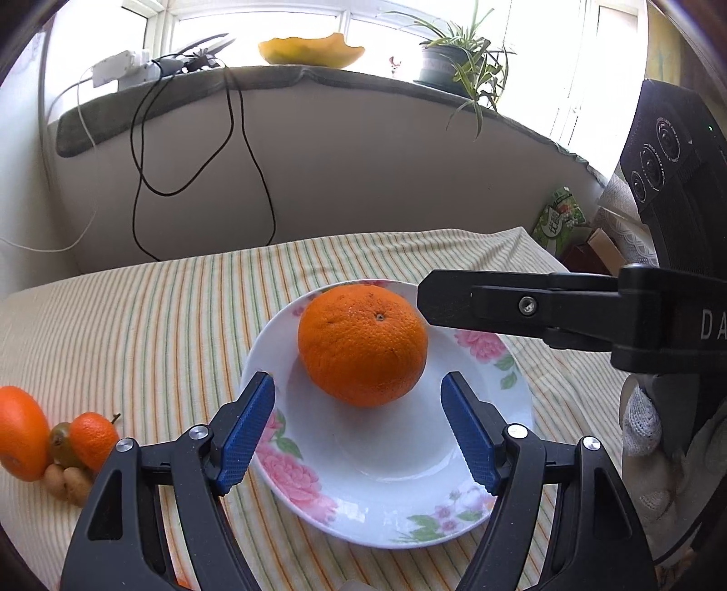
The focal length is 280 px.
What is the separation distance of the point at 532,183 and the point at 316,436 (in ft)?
2.501

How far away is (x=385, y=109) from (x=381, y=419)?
0.440 metres

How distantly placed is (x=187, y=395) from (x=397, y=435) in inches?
5.35

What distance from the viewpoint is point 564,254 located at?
655mm

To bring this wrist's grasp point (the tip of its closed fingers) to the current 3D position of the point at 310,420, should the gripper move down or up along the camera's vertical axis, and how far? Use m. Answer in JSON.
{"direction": "down", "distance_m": 0.032}

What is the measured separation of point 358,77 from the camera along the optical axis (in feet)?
1.058

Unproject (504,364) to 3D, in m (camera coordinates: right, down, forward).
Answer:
(0.102, 0.043, 0.173)

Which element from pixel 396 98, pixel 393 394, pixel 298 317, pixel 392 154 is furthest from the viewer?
pixel 392 154

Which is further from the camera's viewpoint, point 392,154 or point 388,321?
point 392,154

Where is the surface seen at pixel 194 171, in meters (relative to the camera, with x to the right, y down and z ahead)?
(-0.246, -0.196, 0.334)

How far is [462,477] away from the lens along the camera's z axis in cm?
12.5

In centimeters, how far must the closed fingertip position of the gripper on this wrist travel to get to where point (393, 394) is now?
2.3

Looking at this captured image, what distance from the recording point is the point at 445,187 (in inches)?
20.62

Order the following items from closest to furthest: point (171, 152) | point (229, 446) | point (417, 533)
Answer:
1. point (229, 446)
2. point (417, 533)
3. point (171, 152)

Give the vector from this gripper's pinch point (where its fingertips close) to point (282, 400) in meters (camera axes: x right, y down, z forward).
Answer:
(-0.042, 0.020, 0.013)

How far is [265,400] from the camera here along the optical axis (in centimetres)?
10.2

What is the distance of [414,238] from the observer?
0.319 m

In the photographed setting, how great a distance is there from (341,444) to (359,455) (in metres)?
0.012

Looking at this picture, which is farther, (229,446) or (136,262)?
(136,262)

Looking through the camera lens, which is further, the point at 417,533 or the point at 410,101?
the point at 410,101

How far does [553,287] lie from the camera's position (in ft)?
0.197

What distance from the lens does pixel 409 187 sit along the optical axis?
0.500m

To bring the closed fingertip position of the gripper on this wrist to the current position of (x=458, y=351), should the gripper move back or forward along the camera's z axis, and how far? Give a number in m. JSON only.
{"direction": "forward", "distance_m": 0.060}

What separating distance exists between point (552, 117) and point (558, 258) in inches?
55.91

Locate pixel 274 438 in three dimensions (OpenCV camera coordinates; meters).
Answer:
(-0.042, 0.068, 0.123)

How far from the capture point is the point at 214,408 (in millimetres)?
148

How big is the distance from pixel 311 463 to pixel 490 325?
10.8cm
